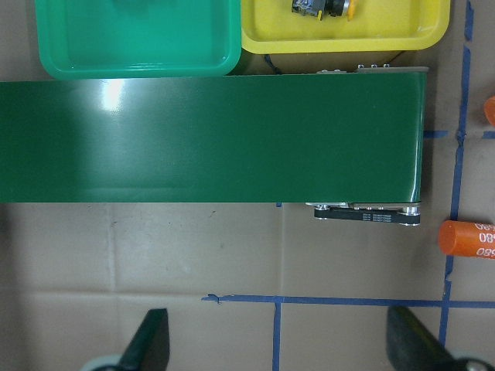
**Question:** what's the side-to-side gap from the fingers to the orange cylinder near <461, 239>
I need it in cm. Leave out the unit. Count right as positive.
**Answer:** +25.9

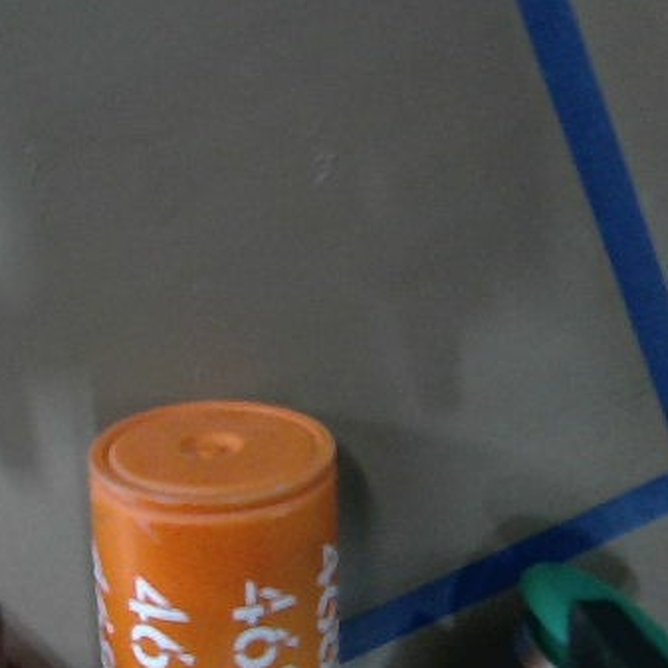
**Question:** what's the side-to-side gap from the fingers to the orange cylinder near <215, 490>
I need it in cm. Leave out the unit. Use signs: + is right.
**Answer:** -1.3

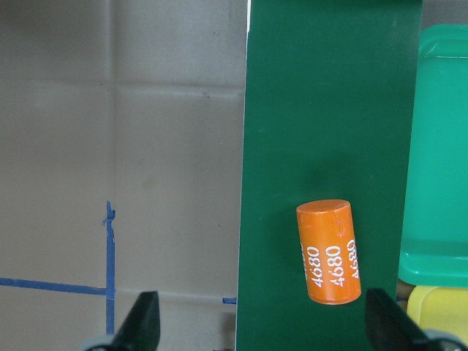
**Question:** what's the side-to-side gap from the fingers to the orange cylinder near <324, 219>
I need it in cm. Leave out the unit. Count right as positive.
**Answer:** +5.7

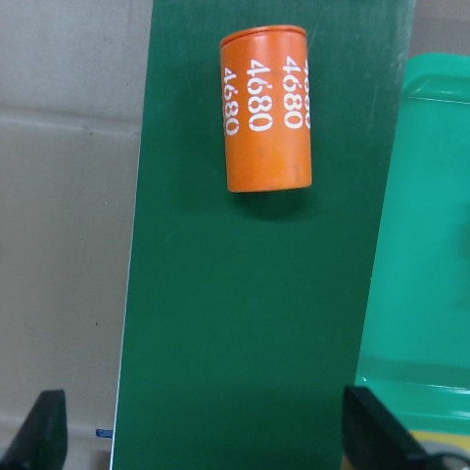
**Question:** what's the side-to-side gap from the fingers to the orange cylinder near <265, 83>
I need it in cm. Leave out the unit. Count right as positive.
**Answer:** +3.7

